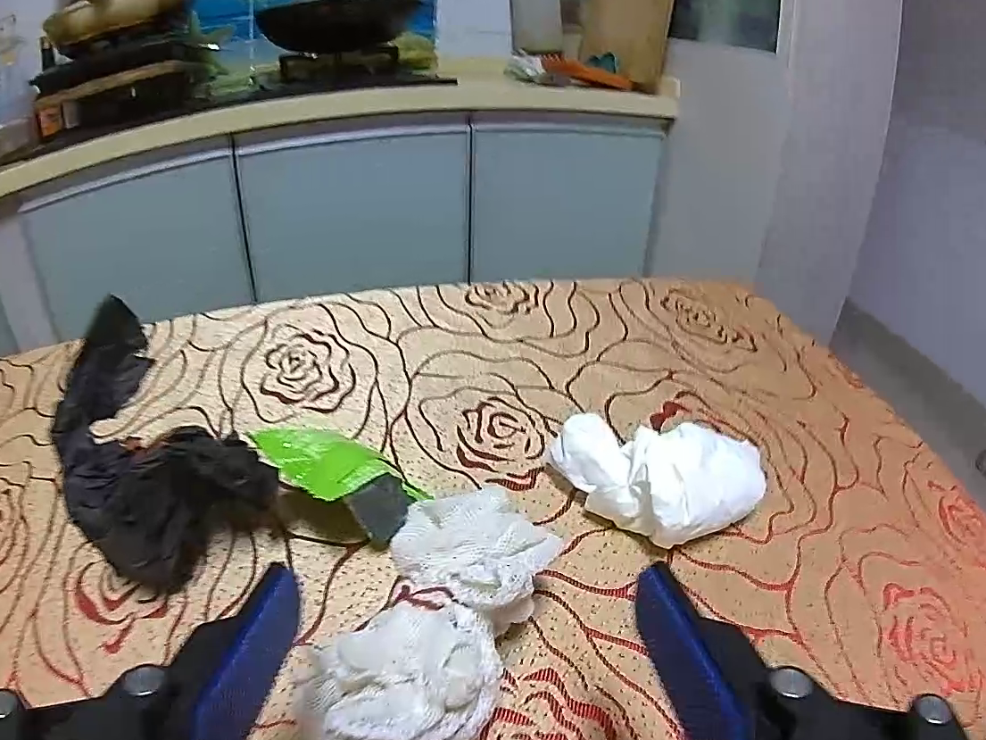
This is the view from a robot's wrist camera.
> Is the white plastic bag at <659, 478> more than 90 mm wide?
no
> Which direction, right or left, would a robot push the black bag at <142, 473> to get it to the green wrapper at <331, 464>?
right
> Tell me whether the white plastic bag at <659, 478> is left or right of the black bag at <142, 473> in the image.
right
